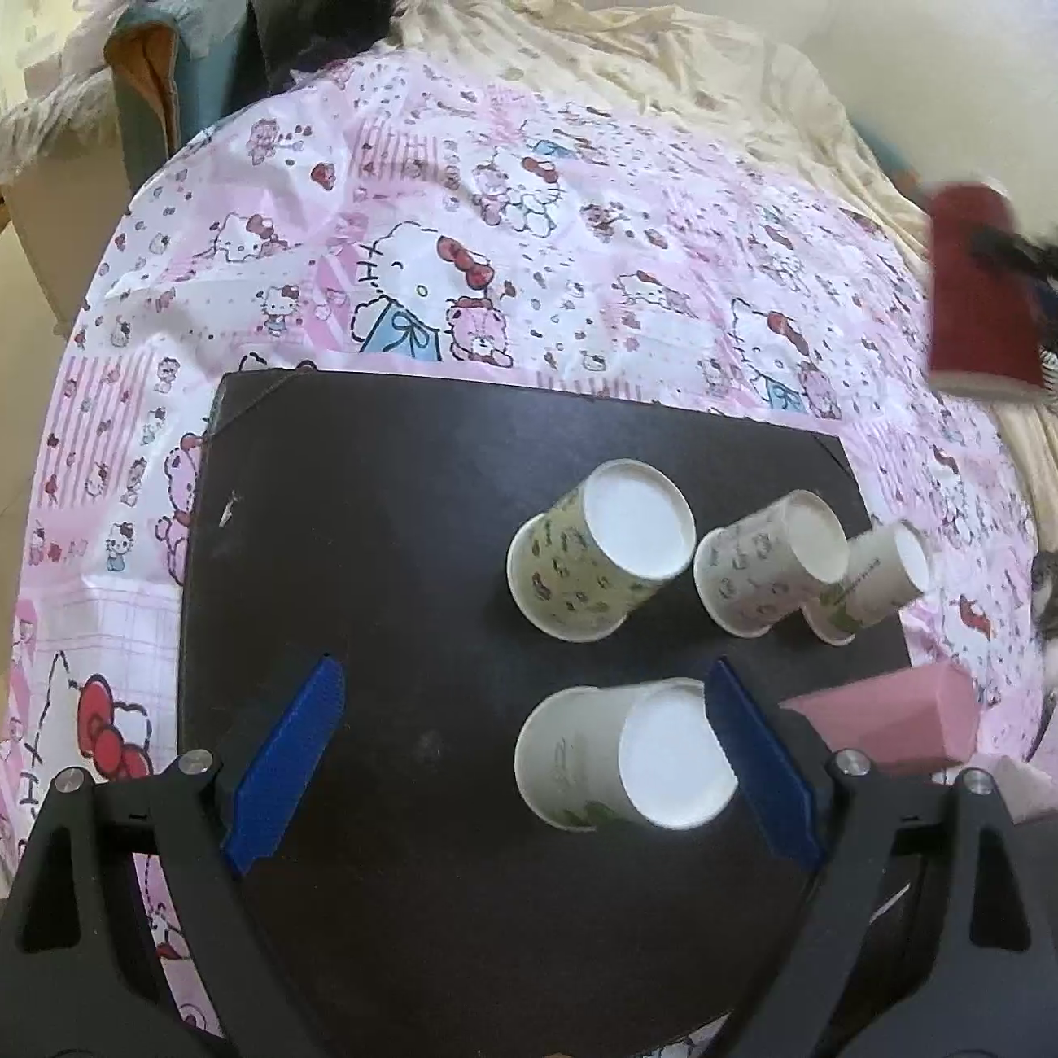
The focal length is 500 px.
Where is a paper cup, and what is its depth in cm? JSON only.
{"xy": [589, 560], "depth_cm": 19.4}
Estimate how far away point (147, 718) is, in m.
0.16
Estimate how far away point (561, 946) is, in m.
0.17
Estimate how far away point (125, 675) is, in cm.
16.3
